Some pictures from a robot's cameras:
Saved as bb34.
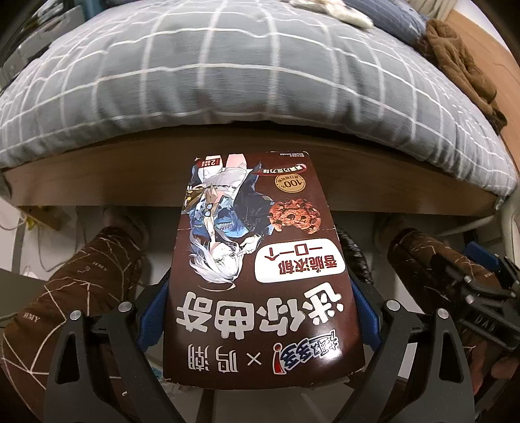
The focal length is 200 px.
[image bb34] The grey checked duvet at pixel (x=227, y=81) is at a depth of 11.0 cm.
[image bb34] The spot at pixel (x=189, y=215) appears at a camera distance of 11.2 cm.
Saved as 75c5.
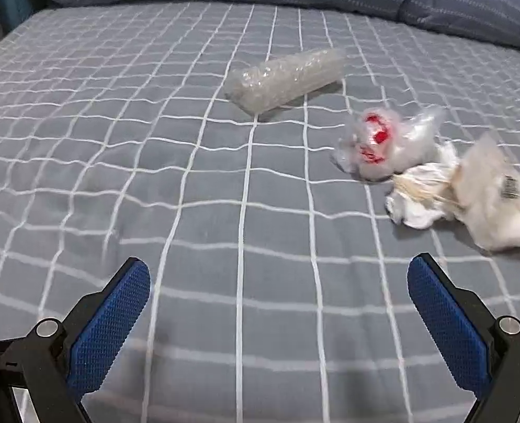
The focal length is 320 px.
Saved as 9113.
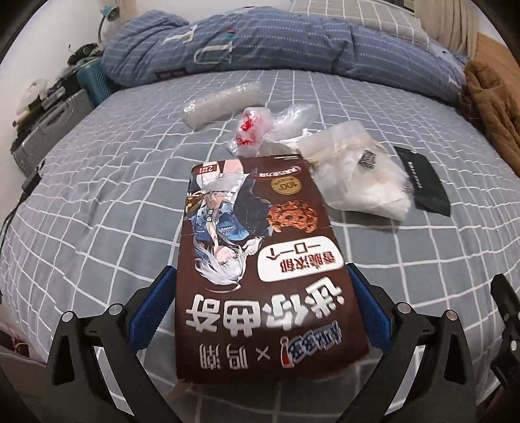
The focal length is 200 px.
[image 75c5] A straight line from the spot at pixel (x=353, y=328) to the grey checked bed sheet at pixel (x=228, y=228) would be 10.4 cm long.
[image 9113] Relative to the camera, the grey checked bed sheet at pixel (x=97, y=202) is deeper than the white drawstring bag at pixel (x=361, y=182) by 4.6 cm.
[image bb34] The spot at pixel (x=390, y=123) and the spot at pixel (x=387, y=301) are 14.9 cm apart.
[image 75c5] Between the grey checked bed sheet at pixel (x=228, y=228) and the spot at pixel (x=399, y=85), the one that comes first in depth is the grey checked bed sheet at pixel (x=228, y=228).
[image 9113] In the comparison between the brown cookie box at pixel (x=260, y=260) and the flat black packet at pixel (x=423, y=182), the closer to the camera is the brown cookie box.
